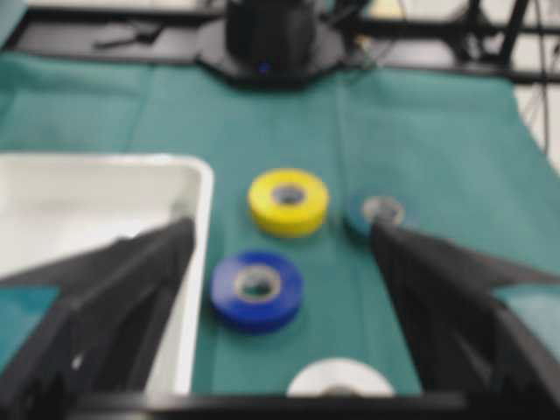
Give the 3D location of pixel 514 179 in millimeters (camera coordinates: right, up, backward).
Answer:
(262, 29, -596)

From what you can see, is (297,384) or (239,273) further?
(239,273)

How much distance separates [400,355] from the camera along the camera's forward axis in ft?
1.38

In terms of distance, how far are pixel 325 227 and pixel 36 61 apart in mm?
495

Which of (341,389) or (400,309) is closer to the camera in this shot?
(400,309)

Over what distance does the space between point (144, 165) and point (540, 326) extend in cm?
45.2

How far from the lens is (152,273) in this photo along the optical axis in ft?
0.41

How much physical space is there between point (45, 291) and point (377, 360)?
0.35 meters

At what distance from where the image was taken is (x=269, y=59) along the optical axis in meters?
0.73

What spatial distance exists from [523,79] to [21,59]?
0.69m

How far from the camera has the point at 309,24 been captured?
0.73 m

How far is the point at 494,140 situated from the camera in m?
0.66

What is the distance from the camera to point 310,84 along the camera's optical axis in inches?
29.25

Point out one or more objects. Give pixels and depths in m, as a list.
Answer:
- blue roll (255, 290): 0.460 m
- yellow roll (290, 202): 0.524 m

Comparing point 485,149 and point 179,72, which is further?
point 179,72

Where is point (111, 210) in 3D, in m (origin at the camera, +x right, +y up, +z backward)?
(-0.150, -0.004, -0.524)

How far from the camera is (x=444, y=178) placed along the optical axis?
1.944ft

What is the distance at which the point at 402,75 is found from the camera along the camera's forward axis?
0.77 meters
